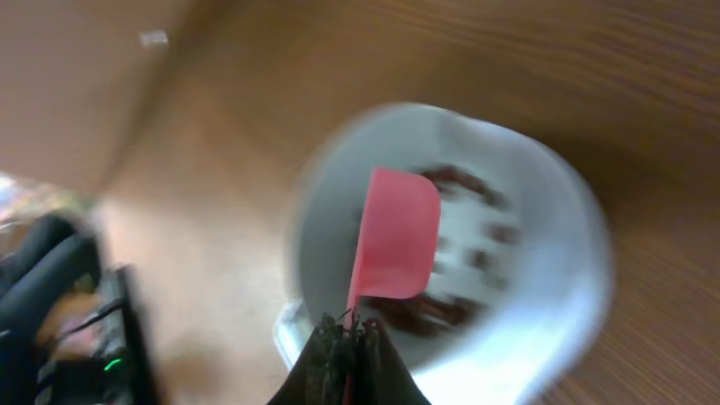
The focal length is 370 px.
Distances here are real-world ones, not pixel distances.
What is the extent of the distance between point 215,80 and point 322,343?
55.8cm

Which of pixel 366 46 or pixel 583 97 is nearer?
pixel 583 97

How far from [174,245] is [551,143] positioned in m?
0.473

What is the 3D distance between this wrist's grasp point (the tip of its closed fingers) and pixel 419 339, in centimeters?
9.6

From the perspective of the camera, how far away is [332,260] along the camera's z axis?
20.9 centimetres

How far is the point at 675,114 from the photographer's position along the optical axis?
17.1cm

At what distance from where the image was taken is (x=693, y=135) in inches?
6.50

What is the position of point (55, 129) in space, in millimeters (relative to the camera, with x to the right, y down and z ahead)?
(-639, -153, 767)

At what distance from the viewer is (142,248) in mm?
579

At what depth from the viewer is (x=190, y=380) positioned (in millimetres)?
390

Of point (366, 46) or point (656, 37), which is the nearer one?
point (656, 37)

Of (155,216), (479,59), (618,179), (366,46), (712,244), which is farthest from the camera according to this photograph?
(155,216)

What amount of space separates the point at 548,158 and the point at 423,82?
13.6 cm

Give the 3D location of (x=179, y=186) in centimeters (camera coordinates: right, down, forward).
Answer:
(-26.4, -2.3, 54.1)

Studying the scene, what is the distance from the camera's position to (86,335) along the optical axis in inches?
19.45

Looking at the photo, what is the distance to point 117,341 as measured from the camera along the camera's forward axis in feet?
1.566

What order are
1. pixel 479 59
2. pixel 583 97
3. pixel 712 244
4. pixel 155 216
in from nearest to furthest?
pixel 712 244
pixel 583 97
pixel 479 59
pixel 155 216

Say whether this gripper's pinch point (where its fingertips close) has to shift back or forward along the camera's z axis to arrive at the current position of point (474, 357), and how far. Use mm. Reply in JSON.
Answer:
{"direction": "forward", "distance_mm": 73}

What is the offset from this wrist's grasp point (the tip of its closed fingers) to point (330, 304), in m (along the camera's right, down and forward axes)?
(-0.014, 0.019, 0.096)

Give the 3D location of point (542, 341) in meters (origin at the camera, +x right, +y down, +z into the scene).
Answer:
(0.080, 0.060, 0.155)

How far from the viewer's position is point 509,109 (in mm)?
228

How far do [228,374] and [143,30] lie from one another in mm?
745

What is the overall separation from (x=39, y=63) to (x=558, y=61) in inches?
35.41

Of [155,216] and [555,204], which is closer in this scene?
[555,204]

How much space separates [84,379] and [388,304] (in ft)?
1.388

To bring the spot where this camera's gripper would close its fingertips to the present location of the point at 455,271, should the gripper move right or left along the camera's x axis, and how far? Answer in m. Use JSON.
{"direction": "right", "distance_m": 0.048}

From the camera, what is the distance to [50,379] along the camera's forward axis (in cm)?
39.5
